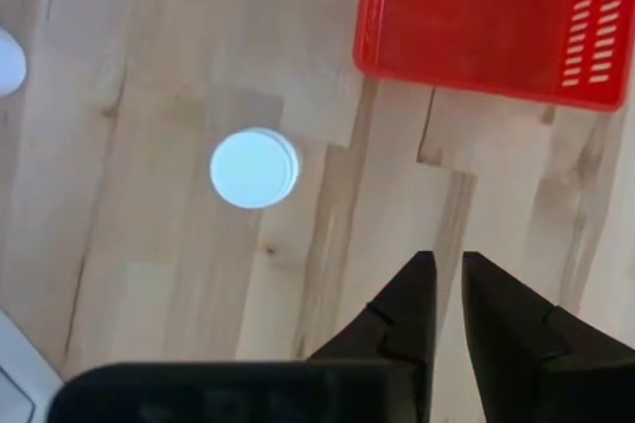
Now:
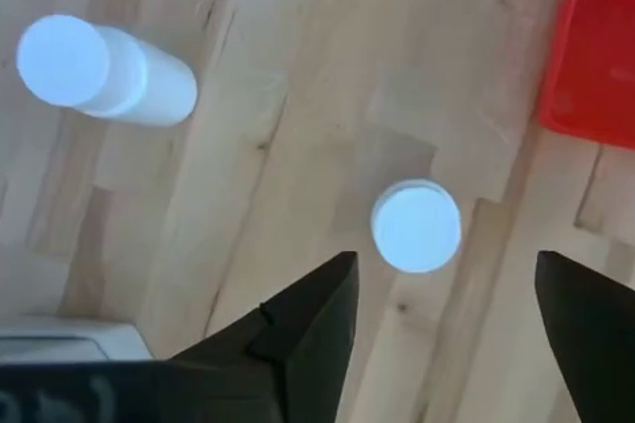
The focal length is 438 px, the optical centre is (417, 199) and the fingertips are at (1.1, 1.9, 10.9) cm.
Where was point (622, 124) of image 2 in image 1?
[447, 66]
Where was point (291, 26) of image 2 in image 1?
out of view
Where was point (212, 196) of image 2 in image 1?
[62, 165]
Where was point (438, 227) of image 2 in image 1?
[268, 167]
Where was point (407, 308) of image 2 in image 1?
[275, 251]
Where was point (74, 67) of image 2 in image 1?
out of view
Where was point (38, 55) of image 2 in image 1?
out of view
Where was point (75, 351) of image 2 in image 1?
out of view
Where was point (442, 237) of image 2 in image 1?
[272, 175]
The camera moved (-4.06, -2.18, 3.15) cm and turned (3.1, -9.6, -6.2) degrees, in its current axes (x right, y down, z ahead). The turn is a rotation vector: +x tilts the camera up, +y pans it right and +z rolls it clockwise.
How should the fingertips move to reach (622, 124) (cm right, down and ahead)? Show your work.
In image 1: (447, 66)
Lens distortion: small
Corrected for the turn = (447, 66) rotated by (-3.1, 9.6, 6.2) degrees = (534, 96)
Shift in x = 534 − 622 = -88 px
Pixels from centre = 534 − 417 = 117 px
Depth = (focal length × move right − pixels from centre × move ahead) ÷ shift = (438 × (-4.06) − 117 × 3.15) ÷ (-88) = (-1778.28 − 368.55) ÷ (-88) = -2146.83 ÷ (-88) = 24.4 cm
Right of the camera = (x − centre x) × depth ÷ focal length = (622 − 417) × 24.4 ÷ 438 = 11.4 cm
Down from the camera = (y − centre y) × depth ÷ focal length = (124 − 199) × 24.4 ÷ 438 = -4.2 cm
Offset = (right, down, depth) − fingertips = (11.4, -4.2, 24.4) − (1.1, 1.9, 10.9) = (10.3, -6.1, 13.5) cm
Would closing now pinch that exact spot? no
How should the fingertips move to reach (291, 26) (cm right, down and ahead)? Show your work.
In image 1: out of view, so can't triangulate
Estimated depth ≈ 23.7 cm
Right of the camera = (x − centre x) × depth ÷ focal length = (291 − 417) × 23.7 ÷ 438 = -6.8 cm
Down from the camera = (y − centre y) × depth ÷ focal length = (26 − 199) × 23.7 ÷ 438 = -9.4 cm
Offset = (right, down, depth) − fingertips = (-6.8, -9.4, 23.7) − (1.1, 1.9, 10.9) = (-7.9, -11.3, 12.8) cm
Would closing now pinch that exact spot? no
